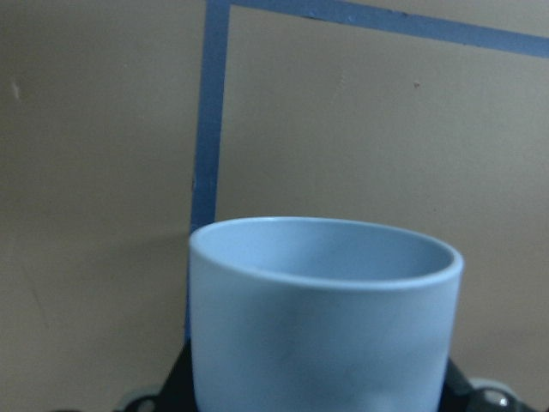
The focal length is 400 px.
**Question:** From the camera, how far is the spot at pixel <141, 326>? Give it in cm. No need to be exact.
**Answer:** Its depth is about 16 centimetres.

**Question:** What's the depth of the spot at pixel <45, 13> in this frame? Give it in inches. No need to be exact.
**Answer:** About 6 inches.

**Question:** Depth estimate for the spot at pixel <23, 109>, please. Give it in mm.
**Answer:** The depth is 153 millimetres.

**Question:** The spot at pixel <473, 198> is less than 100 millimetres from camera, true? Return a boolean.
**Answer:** false

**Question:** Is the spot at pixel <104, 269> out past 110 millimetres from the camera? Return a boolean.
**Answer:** true

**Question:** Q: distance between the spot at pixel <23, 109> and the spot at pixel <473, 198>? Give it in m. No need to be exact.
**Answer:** Around 0.20 metres, point to point.

